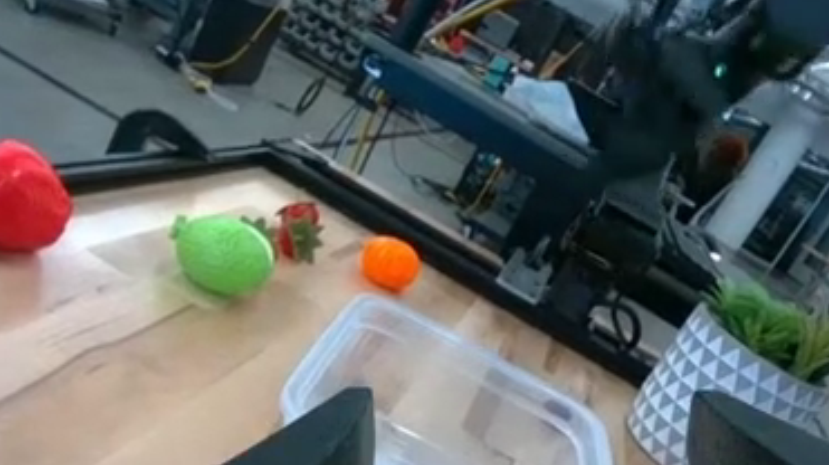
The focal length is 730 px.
* **forward gap from the gripper tips along the tool axis to the larger strawberry near [7, 211]:** 259 millimetres
* **the larger strawberry near [7, 211] L/R of the gripper:** Left
